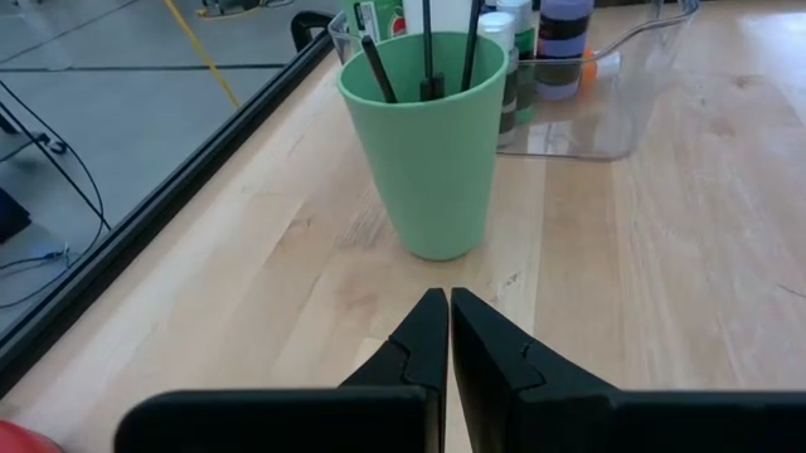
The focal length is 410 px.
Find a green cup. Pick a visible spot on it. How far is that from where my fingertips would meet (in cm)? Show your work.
Where the fingertips would meet: pixel (443, 303), depth ≈ 11.0 cm
Green cup: pixel (428, 139), depth ≈ 19.6 cm
Ahead = object depth − fingertip depth = 19.6 − 11.0 = 8.6 cm
Right of the fingertips ≈ 0.1 cm
Down from the fingertips ≈ -6.3 cm
Straight-line distance = √(ahead² + right² + down²) = √(8.6² + 0.1² + (-6.3)²) = 10.7 cm
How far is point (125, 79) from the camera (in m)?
2.938
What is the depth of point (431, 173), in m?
0.215
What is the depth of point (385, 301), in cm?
26.2
